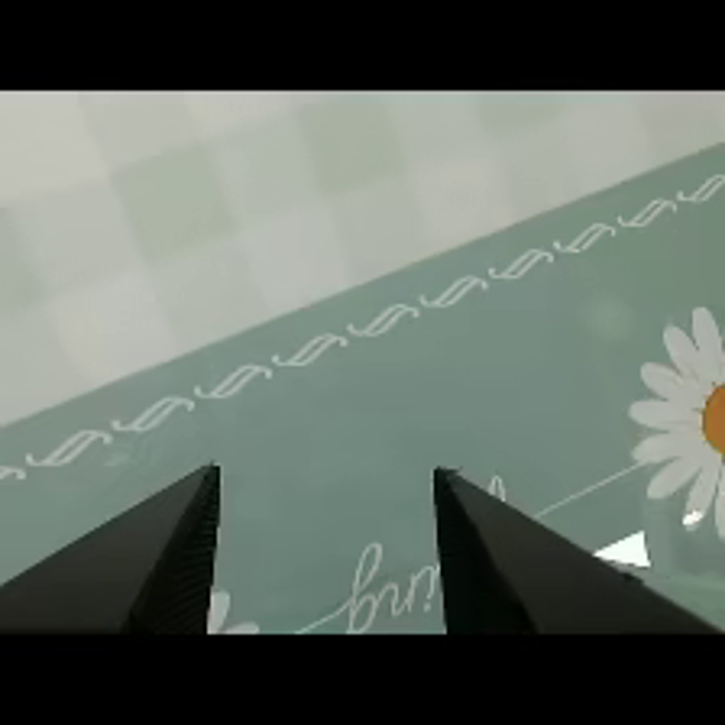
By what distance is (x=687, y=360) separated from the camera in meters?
0.38

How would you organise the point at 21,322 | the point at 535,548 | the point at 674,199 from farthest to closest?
the point at 674,199, the point at 21,322, the point at 535,548

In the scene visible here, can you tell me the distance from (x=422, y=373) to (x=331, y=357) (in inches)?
1.65

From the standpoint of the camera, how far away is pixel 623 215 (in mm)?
363

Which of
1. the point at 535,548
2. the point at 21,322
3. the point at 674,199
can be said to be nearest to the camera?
the point at 535,548

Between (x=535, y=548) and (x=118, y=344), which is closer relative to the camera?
(x=535, y=548)

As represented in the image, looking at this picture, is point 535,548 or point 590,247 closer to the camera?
point 535,548

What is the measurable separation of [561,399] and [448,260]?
0.09 m

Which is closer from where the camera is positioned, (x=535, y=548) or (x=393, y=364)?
(x=535, y=548)

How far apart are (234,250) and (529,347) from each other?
140 mm

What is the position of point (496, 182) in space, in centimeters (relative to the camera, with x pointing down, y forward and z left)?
(-8.5, 34.3, -7.0)

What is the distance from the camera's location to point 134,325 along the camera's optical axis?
306 mm

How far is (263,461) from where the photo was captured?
32.4cm

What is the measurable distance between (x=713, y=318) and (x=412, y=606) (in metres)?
0.20

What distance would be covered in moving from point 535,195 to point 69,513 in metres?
0.24

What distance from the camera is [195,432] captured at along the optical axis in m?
0.32

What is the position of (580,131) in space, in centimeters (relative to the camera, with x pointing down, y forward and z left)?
(-11.1, 35.2, -11.0)

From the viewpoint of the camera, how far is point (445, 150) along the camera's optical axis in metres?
0.33

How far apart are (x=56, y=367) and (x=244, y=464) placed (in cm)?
8.3

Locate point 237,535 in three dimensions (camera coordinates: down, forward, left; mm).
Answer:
(67, 323, 42)

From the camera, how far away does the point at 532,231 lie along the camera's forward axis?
0.35 m

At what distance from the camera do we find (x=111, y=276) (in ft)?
0.99

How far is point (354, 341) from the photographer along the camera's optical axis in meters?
0.33
